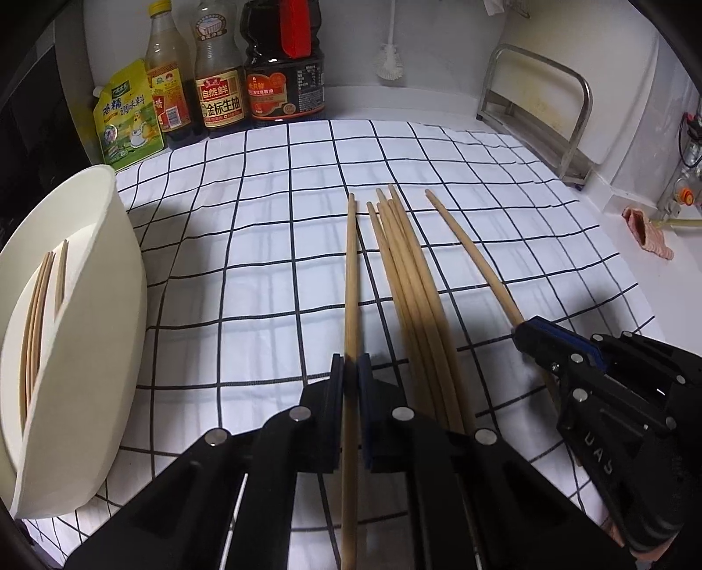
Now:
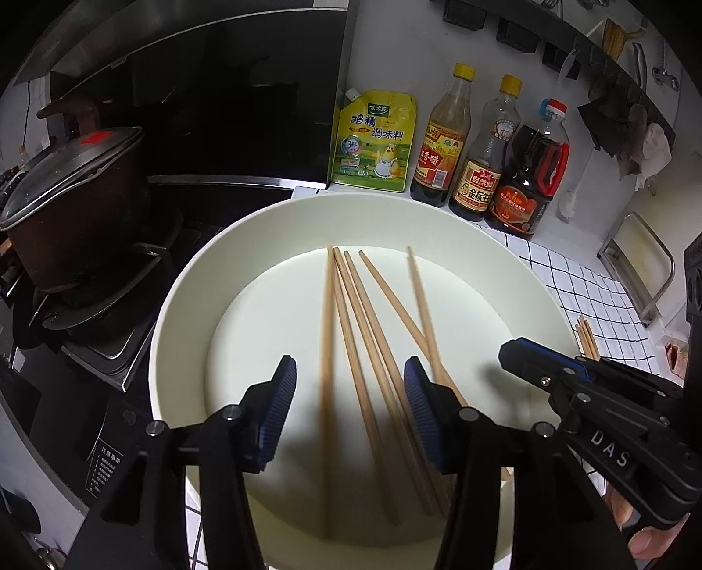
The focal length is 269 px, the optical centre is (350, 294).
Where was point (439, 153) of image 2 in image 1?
[159, 95]
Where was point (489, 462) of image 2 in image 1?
on the gripper
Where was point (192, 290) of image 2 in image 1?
out of view
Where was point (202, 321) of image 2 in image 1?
out of view
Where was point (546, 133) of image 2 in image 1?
out of view
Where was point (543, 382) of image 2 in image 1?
on the gripper
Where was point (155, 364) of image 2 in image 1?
out of view
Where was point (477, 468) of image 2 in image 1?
on the gripper
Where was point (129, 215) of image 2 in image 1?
out of view
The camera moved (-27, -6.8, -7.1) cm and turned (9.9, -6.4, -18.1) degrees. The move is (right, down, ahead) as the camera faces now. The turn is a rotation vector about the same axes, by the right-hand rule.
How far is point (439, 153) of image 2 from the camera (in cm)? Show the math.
In image 1: (159, 95)
Lens distortion: too large to triangulate
Depth ≈ 34.8 cm
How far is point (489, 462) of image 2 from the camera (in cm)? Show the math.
In image 1: it moves with the camera, so can't triangulate
Depth ≈ 5.4 cm
